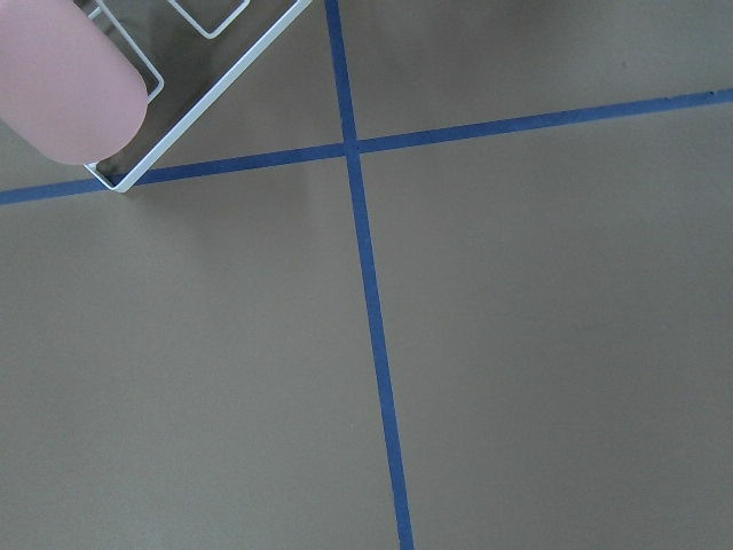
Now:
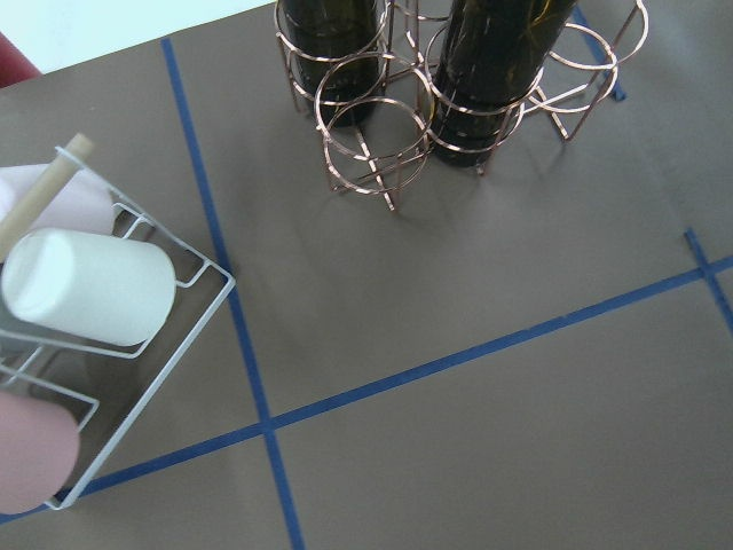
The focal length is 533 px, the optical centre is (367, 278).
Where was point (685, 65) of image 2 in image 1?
out of view
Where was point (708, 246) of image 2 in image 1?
out of view
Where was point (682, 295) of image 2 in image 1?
out of view
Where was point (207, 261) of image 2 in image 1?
out of view
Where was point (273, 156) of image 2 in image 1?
out of view
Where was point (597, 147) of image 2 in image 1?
out of view
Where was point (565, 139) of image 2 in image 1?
out of view
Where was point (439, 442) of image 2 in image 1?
[540, 202]
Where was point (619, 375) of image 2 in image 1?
out of view
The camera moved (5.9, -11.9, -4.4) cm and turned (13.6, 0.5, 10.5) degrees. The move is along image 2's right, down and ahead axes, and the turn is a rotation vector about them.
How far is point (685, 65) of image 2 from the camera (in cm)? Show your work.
Same point in image 1: out of view, so can't triangulate
Depth by eye ≈ 52.4 cm
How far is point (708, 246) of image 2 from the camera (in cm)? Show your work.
Same point in image 1: out of view, so can't triangulate
Depth by eye ≈ 47.6 cm
